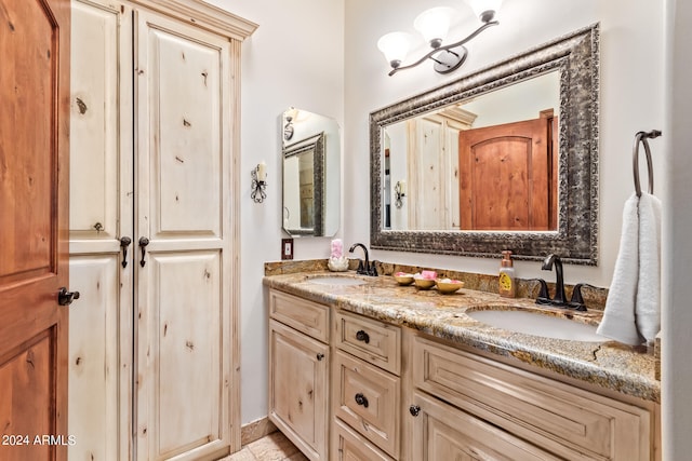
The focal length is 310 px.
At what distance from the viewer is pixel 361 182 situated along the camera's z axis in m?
2.01

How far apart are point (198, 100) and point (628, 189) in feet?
5.83

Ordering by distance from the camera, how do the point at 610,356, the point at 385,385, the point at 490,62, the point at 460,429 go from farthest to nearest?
1. the point at 490,62
2. the point at 385,385
3. the point at 460,429
4. the point at 610,356

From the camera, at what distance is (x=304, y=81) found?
6.33ft

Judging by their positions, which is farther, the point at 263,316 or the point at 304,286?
the point at 263,316

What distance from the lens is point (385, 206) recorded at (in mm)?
1840

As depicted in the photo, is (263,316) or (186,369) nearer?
(186,369)

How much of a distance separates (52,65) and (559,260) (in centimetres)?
171

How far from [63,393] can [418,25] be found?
6.46 feet

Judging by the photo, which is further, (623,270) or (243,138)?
(243,138)

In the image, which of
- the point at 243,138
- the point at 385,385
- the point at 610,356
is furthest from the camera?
the point at 243,138

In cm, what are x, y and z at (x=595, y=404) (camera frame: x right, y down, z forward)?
(51, 36, 64)

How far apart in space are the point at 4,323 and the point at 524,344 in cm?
113

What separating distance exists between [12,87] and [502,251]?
5.15 feet

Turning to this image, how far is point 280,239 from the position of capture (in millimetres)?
1829

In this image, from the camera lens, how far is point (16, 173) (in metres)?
0.70

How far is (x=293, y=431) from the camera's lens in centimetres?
154

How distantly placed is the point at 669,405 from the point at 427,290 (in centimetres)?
105

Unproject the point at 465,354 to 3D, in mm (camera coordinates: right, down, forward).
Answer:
(326, 339, 851)

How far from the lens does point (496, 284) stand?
1325 millimetres

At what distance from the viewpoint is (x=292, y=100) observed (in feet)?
6.16

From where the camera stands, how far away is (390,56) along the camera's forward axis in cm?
166

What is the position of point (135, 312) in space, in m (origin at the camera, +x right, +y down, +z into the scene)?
(-0.92, 0.36, 1.36)
